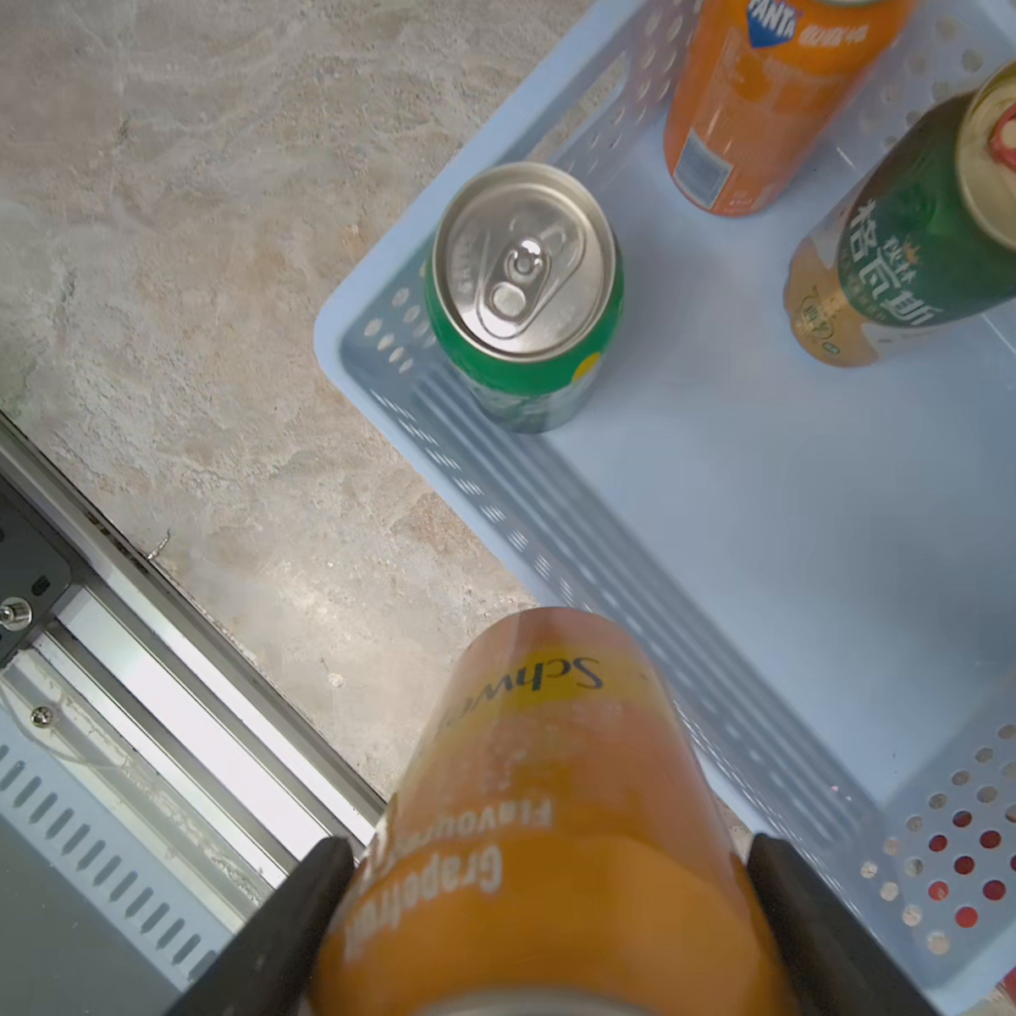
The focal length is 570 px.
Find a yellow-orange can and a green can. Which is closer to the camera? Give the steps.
Yellow-orange can: at (552, 876), depth ~ 5.9 cm
Green can: at (524, 273), depth ~ 17.1 cm
Depths: 5.9 < 17.1
Closer to the camera: yellow-orange can
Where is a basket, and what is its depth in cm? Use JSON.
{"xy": [908, 555], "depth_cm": 28.6}
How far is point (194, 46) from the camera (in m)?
0.282
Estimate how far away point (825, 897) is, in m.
0.076
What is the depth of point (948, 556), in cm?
28.6
